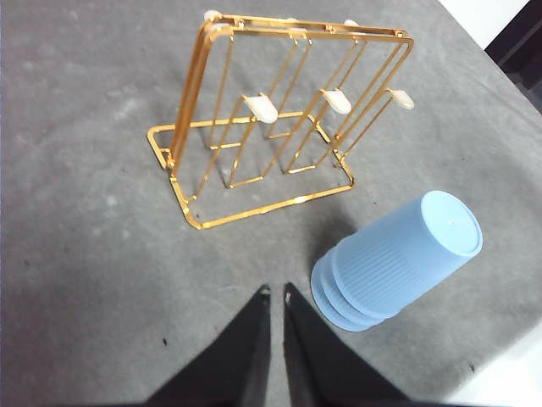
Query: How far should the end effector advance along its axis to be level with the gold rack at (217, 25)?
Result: 196 millimetres
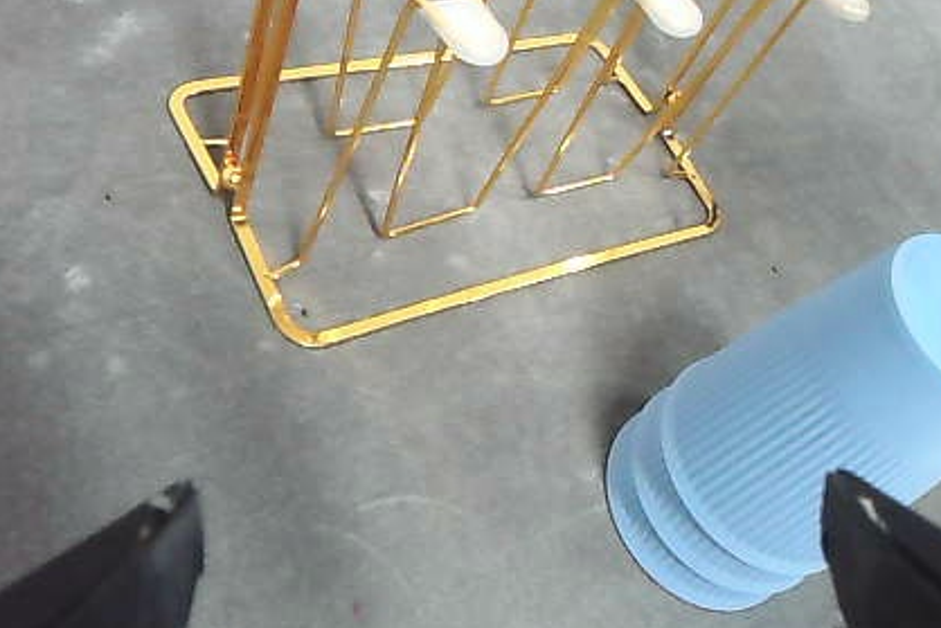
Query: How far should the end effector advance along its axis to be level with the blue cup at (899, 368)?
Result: 131 millimetres
